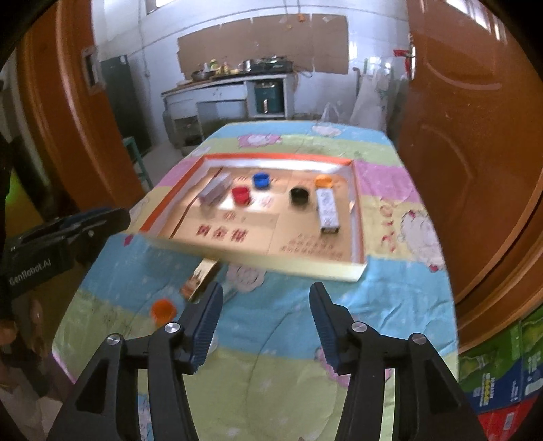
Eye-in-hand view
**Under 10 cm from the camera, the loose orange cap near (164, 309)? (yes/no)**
No

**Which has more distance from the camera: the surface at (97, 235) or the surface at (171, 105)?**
surface at (171, 105)

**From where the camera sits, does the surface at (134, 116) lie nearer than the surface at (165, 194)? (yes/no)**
No

